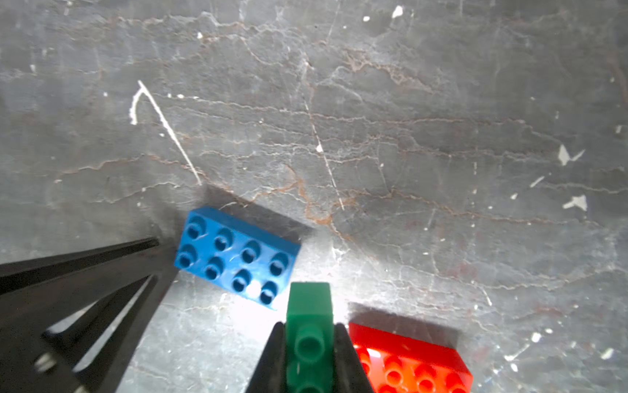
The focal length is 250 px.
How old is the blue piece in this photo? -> I can't tell its age from the photo.
Estimate the real-world distance between the blue lego brick at pixel [238, 256] and the small dark green brick at pixel [309, 338]. Answer in a sentence. -> The distance from the blue lego brick at pixel [238, 256] to the small dark green brick at pixel [309, 338] is 2.6 in.
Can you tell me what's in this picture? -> Blue, red and green studded bricks are seen from above near black gripper parts, over a grey, cracked-looking surface with white marks.
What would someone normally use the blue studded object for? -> Building toy structures
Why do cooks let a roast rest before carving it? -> To keep the meat juicy
